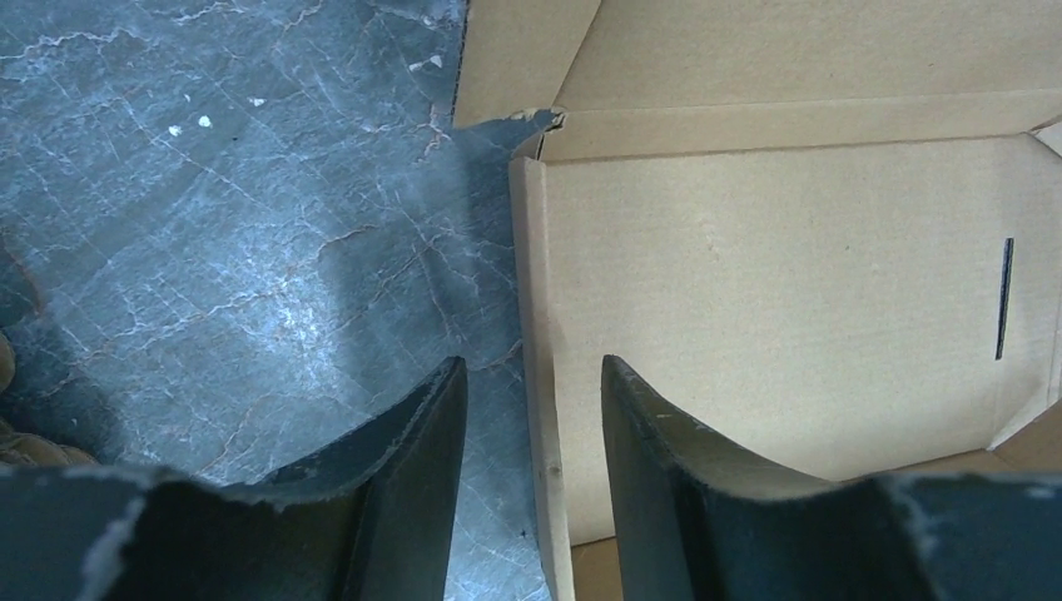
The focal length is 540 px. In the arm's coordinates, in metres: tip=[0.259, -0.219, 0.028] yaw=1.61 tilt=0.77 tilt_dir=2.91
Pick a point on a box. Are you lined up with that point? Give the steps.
Box: pixel (787, 182)
Where the gripper would land, going straight down: (532, 369)
Gap right in the picture ≈ 0.091 m
Gap up in the picture ≈ 0.052 m
Picture right, in the arm's axes = (cos(yaw), sin(yaw)) = (cos(1.61), sin(1.61)) = (-0.039, 0.999)
Picture up, in the arm's axes = (-sin(yaw), cos(yaw)) = (-0.999, -0.039)
Move = gap right × picture right + gap up × picture up = 0.091 × (-0.039, 0.999) + 0.052 × (-0.999, -0.039) = (-0.055, 0.089) m
Goal = tip + move = (0.259, -0.219) + (-0.055, 0.089) = (0.204, -0.130) m
Distance to move = √((-0.055)² + 0.089²) = 0.105 m
Lined up (within 0.02 m)? 0.105 ≥ 0.02, so no
